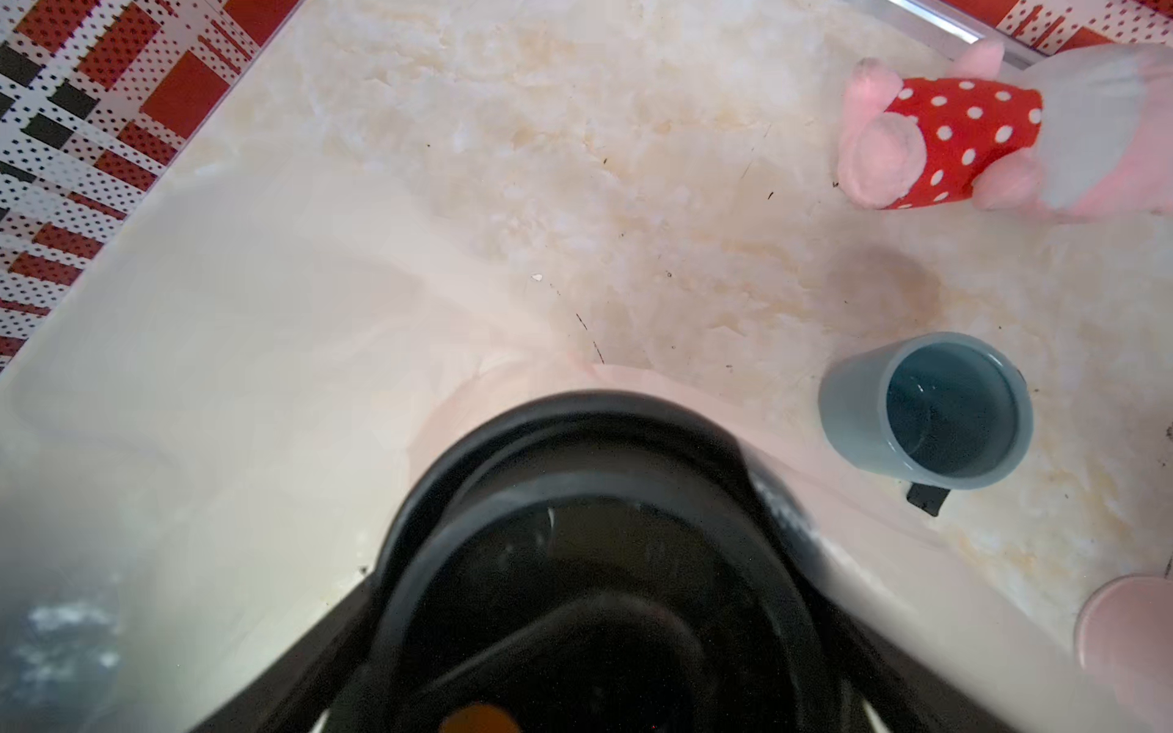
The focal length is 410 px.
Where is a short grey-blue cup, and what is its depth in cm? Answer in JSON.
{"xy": [926, 413], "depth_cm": 26.9}
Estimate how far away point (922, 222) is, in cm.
29.8
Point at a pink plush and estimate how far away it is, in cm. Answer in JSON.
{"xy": [1057, 146], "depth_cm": 23.0}
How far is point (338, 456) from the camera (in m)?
0.308
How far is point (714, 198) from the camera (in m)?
0.313
